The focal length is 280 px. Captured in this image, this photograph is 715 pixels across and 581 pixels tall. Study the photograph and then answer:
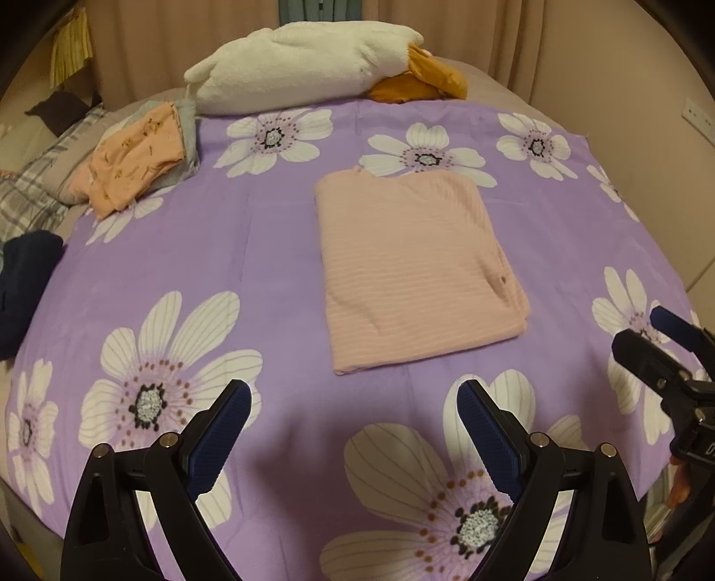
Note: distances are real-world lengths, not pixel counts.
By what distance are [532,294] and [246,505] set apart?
33.7cm

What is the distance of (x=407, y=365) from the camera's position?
0.729 feet

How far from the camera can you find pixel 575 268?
28.5cm

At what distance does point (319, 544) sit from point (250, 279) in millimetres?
254

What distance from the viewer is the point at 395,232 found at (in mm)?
269

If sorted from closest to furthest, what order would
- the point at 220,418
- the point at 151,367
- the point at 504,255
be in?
the point at 220,418 < the point at 151,367 < the point at 504,255

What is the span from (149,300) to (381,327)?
0.27 meters

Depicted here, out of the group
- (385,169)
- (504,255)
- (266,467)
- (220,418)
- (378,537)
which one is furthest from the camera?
(385,169)

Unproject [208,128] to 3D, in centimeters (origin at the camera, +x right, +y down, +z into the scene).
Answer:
(-32.6, -39.1, 44.9)

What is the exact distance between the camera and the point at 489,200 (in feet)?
1.17

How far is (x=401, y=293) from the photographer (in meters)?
0.24

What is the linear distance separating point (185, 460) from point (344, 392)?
15.7 cm

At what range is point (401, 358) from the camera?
0.694 ft

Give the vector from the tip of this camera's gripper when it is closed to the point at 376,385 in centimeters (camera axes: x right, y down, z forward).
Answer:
(1.5, 2.7, 8.3)

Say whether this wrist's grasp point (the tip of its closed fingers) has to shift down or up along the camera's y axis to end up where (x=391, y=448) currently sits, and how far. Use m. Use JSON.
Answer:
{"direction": "down", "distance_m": 0.070}

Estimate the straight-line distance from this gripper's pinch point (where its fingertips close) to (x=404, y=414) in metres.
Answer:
0.09

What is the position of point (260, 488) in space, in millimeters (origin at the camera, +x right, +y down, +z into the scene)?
(-73, 135, 165)

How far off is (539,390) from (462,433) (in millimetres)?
88

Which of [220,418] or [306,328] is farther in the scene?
[306,328]

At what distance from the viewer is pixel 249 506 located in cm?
15.6

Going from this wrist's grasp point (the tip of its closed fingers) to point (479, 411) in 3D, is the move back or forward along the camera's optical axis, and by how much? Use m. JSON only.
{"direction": "back", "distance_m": 0.041}

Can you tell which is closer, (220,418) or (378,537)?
(220,418)

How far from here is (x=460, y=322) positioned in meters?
0.23

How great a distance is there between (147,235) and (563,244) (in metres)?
0.63

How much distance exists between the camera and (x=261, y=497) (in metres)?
0.16

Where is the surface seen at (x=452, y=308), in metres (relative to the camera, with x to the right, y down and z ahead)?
(0.083, 0.001, 0.234)

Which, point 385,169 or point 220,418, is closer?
point 220,418
